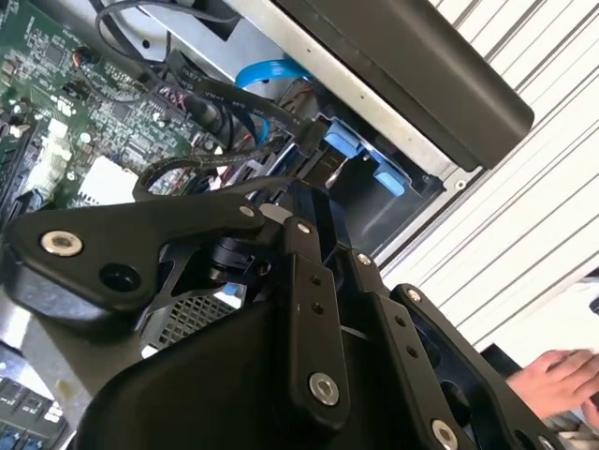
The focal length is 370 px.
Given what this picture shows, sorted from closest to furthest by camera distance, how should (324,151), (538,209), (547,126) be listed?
(324,151), (547,126), (538,209)

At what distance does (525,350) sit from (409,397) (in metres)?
0.67

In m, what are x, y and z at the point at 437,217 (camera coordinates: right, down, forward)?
(0.069, -0.003, 0.182)

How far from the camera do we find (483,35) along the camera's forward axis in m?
0.29

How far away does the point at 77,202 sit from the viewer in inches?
13.40

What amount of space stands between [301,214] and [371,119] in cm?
5.4

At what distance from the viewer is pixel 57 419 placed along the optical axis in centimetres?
34.8

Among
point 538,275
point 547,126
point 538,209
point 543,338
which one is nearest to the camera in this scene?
point 547,126

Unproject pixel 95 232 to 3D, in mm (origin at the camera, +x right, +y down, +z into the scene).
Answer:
(-42, 2, 76)

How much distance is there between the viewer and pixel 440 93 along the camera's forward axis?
15.1 cm

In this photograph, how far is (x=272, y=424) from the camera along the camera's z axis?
64 millimetres

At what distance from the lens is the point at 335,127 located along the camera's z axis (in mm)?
173

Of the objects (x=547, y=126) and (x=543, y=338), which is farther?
(x=543, y=338)

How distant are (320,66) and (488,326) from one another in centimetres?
40.1

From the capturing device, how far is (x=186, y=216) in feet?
0.31

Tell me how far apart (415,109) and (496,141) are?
0.04m

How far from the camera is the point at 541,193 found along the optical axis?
13.84 inches

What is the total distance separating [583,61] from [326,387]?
361 millimetres

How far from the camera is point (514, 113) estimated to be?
15.7 cm

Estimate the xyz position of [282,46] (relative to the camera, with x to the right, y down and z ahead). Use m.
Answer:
(-0.006, -0.069, 0.144)

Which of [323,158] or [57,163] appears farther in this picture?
[57,163]

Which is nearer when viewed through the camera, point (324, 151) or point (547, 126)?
point (324, 151)

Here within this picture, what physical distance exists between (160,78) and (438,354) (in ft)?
0.91
